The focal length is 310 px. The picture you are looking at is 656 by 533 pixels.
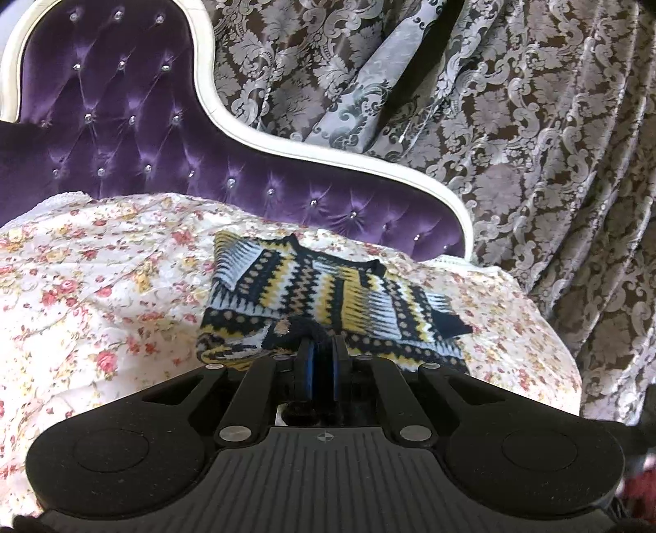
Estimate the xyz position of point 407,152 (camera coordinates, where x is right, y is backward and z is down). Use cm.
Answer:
(18.2, -61.2, -26.5)

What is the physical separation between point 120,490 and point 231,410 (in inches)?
1.40

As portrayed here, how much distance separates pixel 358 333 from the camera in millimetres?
389

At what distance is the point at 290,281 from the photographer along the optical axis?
16.66 inches

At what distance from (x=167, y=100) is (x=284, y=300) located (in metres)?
0.468

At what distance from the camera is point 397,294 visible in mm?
511

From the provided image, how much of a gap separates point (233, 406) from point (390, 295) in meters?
0.437

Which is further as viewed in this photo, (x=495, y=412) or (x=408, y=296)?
(x=408, y=296)

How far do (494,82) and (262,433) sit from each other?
2.601 feet

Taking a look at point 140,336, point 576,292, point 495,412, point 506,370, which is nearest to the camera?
point 495,412

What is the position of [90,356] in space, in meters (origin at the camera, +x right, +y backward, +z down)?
(-0.205, -0.205, 0.072)

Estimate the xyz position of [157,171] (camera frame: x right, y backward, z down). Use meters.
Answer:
(-0.339, -0.532, -0.209)

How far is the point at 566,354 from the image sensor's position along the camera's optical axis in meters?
0.605

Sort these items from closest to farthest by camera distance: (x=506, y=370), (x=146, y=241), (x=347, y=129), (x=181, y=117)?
1. (x=146, y=241)
2. (x=506, y=370)
3. (x=181, y=117)
4. (x=347, y=129)

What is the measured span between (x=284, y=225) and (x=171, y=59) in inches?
17.11

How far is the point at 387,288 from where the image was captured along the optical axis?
515 millimetres

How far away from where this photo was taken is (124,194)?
0.516 meters

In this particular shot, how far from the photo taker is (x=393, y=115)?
0.623 m

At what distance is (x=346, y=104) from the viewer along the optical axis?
1.856ft

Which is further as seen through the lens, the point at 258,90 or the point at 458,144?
the point at 458,144

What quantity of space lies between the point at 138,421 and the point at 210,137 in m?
0.621

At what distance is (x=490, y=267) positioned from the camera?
2.677ft

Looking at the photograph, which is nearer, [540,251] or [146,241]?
[146,241]
